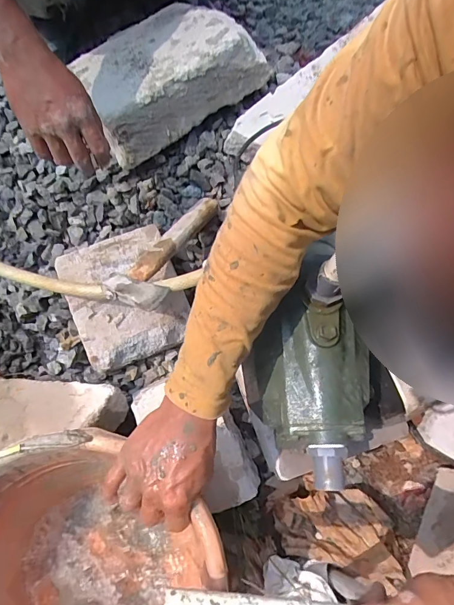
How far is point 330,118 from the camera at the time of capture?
266mm

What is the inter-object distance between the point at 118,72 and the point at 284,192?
0.46 m

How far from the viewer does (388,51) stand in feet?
0.76

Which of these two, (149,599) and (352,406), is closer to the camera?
(352,406)

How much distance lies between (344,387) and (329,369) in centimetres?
2.6

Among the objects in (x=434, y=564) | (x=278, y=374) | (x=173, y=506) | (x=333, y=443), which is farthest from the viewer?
(x=434, y=564)

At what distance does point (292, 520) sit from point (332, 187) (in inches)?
18.89

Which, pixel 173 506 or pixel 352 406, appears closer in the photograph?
pixel 173 506

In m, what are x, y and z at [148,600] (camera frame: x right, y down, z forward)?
(-0.095, 0.359, 0.463)

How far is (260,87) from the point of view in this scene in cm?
67.7

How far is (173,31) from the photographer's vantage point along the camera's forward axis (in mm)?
625

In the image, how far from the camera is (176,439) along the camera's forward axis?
338mm

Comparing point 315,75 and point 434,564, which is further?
point 315,75

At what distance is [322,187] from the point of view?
0.28 meters

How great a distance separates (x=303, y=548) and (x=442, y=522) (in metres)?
0.20

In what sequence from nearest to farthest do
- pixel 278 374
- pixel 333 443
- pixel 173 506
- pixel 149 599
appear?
pixel 173 506 → pixel 333 443 → pixel 278 374 → pixel 149 599

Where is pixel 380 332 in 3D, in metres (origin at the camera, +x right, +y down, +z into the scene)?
(0.199, 0.039, 0.505)

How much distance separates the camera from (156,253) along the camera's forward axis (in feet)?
1.81

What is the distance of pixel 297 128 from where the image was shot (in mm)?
285

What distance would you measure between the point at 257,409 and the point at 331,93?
32.1cm

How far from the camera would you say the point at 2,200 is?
0.68 meters

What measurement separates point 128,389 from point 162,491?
1.048ft

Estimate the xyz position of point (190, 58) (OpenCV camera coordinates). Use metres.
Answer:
(-0.055, -0.366, 0.583)
